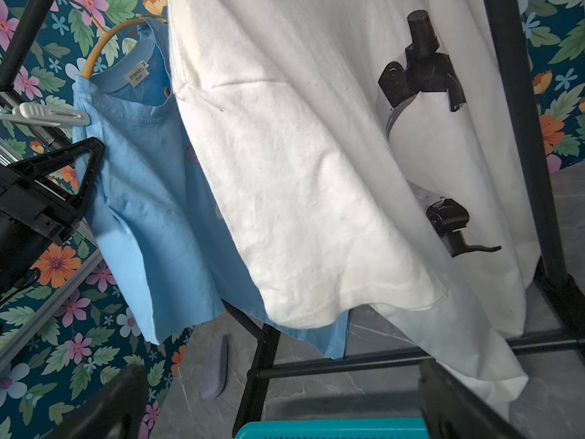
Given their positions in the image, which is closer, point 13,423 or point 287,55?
point 287,55

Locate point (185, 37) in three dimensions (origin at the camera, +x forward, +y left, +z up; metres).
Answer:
(0.160, 0.063, 0.100)

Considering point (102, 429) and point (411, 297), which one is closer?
point (102, 429)

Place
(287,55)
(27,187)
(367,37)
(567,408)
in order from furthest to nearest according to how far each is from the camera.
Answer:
(567,408) > (367,37) > (27,187) > (287,55)

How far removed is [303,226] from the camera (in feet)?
0.702

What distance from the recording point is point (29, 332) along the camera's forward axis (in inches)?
23.69

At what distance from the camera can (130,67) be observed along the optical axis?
334 millimetres

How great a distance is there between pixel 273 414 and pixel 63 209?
515 mm

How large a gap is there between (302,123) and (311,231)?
75mm

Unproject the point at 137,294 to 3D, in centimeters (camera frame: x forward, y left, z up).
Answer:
(27.3, 15.9, -7.1)

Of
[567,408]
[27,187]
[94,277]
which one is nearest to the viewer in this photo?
[27,187]

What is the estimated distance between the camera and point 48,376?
0.627 meters

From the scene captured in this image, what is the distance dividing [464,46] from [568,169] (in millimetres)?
434

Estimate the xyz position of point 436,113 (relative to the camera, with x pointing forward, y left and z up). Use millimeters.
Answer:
(324, -161, 110)

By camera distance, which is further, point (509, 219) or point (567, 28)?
point (567, 28)

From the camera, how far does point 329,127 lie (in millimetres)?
211

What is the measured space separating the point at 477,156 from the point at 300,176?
0.855ft

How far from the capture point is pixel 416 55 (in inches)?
11.85

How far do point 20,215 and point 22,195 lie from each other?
0.016 meters

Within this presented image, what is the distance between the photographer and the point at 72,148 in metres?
0.257

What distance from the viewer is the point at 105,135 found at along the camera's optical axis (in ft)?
0.916

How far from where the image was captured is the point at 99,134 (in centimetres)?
27.8

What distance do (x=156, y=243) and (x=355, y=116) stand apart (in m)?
0.225
